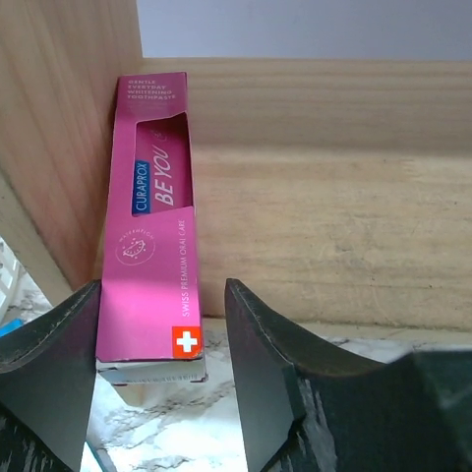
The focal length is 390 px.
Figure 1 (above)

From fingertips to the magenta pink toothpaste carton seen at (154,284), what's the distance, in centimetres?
1.4
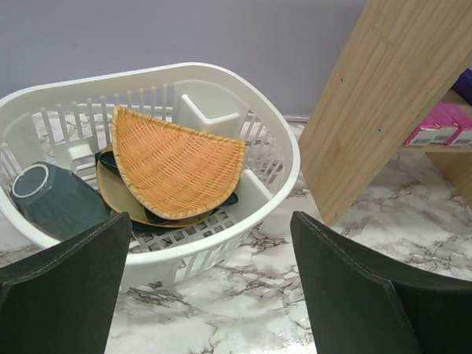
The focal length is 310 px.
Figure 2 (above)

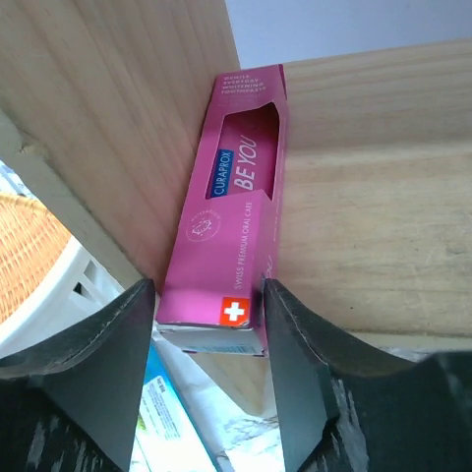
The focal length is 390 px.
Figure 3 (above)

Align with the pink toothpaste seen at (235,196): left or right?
right
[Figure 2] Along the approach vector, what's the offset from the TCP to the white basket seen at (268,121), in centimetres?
32.6
